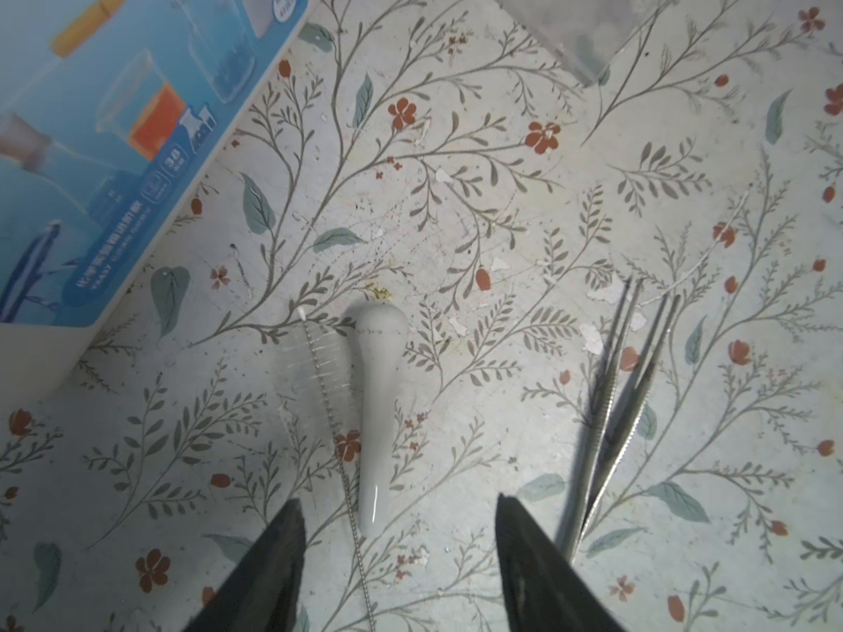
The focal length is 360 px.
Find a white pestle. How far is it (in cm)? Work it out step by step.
Pixel: (383, 327)
Opposite edges: (382, 304), (382, 531)
Span in pixels = 531 − 304 = 227 px
True span ≈ 9.9 cm
Distance from the camera = focal length × true span ÷ span in pixels = 360 × 9.9 ÷ 227 = 15.7 cm
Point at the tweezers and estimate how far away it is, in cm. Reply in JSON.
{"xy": [597, 468], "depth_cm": 17.0}
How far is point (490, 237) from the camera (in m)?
0.18
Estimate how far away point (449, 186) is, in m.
0.19
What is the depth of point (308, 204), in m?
0.18
